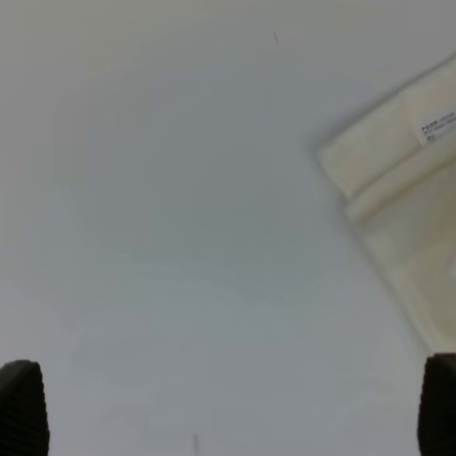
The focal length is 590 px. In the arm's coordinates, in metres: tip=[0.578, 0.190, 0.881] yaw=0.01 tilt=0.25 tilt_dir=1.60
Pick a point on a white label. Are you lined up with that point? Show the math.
White label: pixel (428, 133)
Spot straight below the gripper: (225, 255)
Offset right in the image ≈ 0.089 m
Offset up in the image ≈ 0.053 m
Image right, in the arm's axes = (cos(yaw), sin(yaw)) = (cos(0.01), sin(0.01)) = (1.000, 0.010)
Image up, in the arm's axes = (-sin(yaw), cos(yaw)) = (-0.010, 1.000)
Move = offset right · image right + offset up · image up = 0.089 · (1.000, 0.010) + 0.053 · (-0.010, 1.000) = (0.088, 0.054) m
Goal = tip + move = (0.578, 0.190) + (0.088, 0.054) = (0.666, 0.244) m
Length of the move = √(0.088² + 0.054²) = 0.103 m
Lined up (within 0.02 m)? 0.103 ≥ 0.02, so no
